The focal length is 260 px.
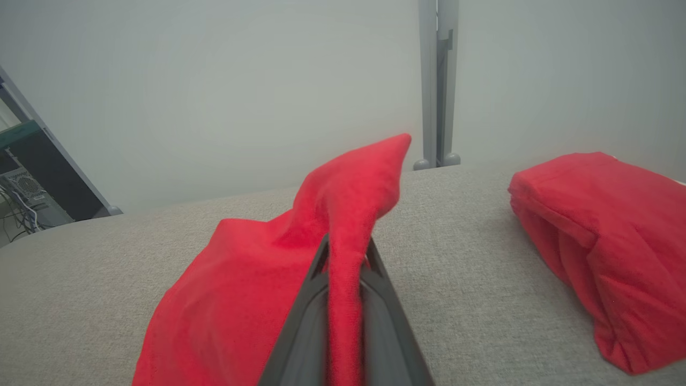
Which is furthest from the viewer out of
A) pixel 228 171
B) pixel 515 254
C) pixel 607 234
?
pixel 228 171

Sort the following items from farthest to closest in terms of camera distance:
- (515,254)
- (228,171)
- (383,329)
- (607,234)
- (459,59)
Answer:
(228,171)
(459,59)
(515,254)
(607,234)
(383,329)

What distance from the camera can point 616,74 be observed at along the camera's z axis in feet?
1.680

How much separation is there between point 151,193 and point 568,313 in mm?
949

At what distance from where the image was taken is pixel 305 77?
1.865 ft

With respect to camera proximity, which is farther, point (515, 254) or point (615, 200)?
point (515, 254)

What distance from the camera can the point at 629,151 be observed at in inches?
23.85

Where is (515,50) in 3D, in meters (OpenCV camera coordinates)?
(0.343, -0.327, 0.512)

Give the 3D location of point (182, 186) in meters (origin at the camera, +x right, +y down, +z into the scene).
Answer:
(-0.461, -0.080, 0.753)

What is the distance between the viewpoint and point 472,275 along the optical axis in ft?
0.703

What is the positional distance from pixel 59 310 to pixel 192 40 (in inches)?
21.11

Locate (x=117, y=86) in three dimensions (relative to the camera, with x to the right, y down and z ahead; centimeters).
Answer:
(-52.8, -30.2, 60.0)

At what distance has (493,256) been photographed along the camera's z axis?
0.225 metres

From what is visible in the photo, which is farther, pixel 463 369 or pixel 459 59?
pixel 459 59

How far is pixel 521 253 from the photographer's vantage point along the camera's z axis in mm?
223

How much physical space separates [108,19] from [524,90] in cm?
88.8

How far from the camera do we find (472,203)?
289mm

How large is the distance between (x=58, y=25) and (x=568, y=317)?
0.972 m

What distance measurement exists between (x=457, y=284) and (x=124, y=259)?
0.412 m

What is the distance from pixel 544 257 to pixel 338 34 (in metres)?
0.531

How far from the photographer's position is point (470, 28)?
499 millimetres

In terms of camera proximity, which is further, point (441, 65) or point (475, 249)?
point (441, 65)

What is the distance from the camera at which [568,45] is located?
0.495 metres
